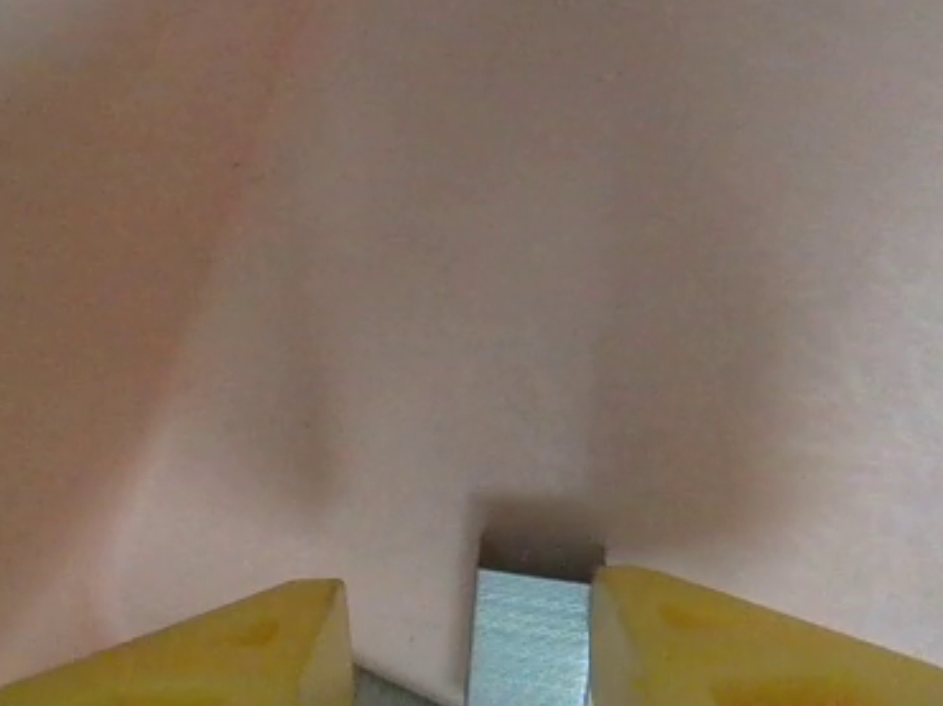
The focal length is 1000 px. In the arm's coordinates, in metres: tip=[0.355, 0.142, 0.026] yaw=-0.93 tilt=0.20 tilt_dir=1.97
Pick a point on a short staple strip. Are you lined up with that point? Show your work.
Short staple strip: pixel (531, 663)
Where the gripper would land: (483, 584)
Gap right in the picture ≈ 0.005 m
Gap up in the picture ≈ -0.009 m
Picture right, in the arm's axes = (cos(yaw), sin(yaw)) = (cos(-0.93), sin(-0.93)) = (0.598, -0.802)
Picture up, in the arm's axes = (-sin(yaw), cos(yaw)) = (0.802, 0.598)
Move = gap right × picture right + gap up × picture up = 0.005 × (0.598, -0.802) + (-0.009) × (0.802, 0.598) = (-0.004, -0.009) m
Goal = tip + move = (0.355, 0.142) + (-0.004, -0.009) = (0.351, 0.133) m
Distance to move = √((-0.004)² + (-0.009)²) = 0.010 m
Lined up (within 0.02 m)? 0.010 < 0.02, so yes
